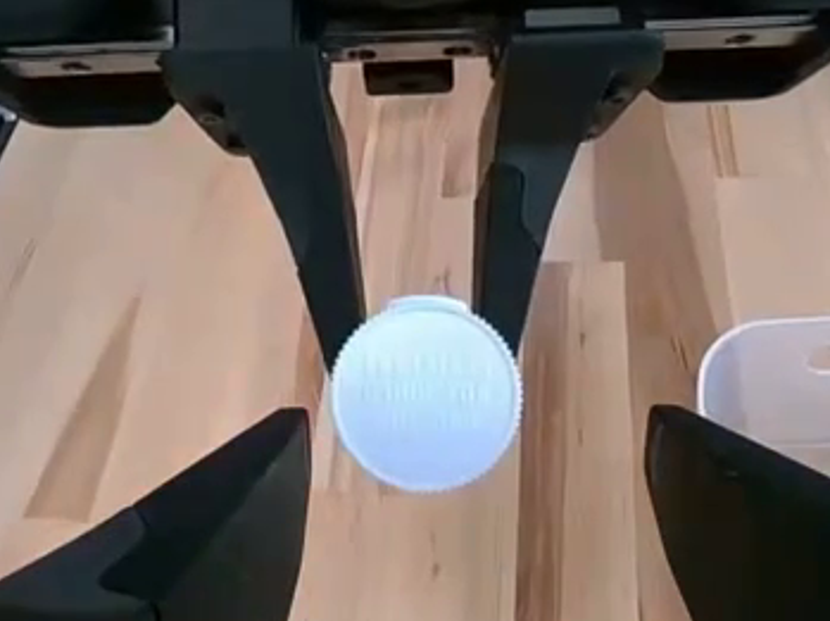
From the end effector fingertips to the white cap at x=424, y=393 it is 12 millimeters.
